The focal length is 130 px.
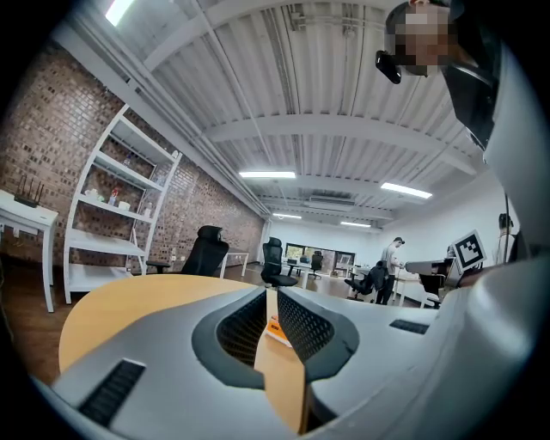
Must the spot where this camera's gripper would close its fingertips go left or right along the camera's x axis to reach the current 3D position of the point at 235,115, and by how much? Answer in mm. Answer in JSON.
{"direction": "left", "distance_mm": 637}

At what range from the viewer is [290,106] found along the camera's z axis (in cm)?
150.5

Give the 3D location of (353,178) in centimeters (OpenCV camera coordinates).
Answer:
(193.8, -97.8, 279.2)

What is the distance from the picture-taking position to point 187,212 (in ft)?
7.743

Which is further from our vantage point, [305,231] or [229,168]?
[305,231]

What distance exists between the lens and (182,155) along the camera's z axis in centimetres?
201.9

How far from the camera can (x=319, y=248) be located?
16.928ft

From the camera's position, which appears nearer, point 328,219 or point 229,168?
point 229,168

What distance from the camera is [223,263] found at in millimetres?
2549

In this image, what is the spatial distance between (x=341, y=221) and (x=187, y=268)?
517.6cm

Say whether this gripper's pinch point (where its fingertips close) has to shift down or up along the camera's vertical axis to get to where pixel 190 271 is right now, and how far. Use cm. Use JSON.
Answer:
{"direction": "down", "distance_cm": 45.4}

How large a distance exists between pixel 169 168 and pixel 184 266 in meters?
1.744

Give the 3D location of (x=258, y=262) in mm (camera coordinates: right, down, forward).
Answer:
(-701, 2040, 5863)

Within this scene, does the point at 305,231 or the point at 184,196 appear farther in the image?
the point at 305,231

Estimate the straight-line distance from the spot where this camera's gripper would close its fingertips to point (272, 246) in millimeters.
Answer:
2310

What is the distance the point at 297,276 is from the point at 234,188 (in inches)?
154.37

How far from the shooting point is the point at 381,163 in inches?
81.20

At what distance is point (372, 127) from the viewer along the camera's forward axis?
1306 mm

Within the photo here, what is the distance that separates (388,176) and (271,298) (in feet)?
11.038

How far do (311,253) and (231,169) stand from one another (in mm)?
4622

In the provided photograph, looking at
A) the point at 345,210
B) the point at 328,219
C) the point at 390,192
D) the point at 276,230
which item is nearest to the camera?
the point at 390,192

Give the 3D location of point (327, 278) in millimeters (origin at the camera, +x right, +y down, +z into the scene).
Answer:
(2336, 2585, 5072)

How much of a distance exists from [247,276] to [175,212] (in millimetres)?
2496

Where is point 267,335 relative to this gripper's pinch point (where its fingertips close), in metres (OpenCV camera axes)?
(-0.027, 0.344, 0.245)

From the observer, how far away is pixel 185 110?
162.8 cm

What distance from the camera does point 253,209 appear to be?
5003mm

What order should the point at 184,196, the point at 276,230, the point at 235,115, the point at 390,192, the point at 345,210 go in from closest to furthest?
the point at 235,115 → the point at 184,196 → the point at 390,192 → the point at 345,210 → the point at 276,230
